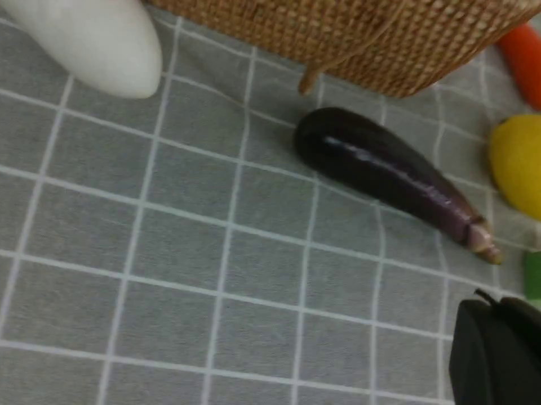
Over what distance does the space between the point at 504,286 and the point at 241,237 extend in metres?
0.193

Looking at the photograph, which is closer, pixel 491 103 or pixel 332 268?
pixel 332 268

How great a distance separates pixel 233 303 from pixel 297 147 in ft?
0.317

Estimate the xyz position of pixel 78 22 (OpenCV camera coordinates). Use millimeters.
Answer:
(-91, -85, 247)

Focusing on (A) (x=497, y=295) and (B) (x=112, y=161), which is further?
(A) (x=497, y=295)

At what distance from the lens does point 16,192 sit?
0.242 metres

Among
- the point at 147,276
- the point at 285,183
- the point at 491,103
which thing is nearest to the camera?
the point at 147,276

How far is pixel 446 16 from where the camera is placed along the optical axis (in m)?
0.283

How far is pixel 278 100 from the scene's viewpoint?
32.0cm

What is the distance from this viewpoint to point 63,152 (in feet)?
0.841

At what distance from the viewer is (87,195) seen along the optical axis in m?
0.255

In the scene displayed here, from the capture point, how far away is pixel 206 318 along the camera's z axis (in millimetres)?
259

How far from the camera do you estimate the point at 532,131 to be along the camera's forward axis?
13.43 inches

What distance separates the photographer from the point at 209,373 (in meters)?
0.251

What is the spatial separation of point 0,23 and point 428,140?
0.271m

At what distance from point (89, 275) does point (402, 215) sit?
194mm

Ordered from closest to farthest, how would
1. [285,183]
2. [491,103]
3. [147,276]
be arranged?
[147,276]
[285,183]
[491,103]

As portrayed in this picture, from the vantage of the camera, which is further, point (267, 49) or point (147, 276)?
point (267, 49)

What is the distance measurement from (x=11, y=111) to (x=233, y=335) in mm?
154

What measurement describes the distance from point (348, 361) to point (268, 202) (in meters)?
0.100

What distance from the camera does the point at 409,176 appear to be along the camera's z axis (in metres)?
0.298

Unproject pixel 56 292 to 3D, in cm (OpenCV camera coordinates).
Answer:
(-9.7, 4.1, 23.6)

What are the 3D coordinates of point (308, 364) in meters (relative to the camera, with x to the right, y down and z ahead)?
(0.020, 0.088, 0.272)
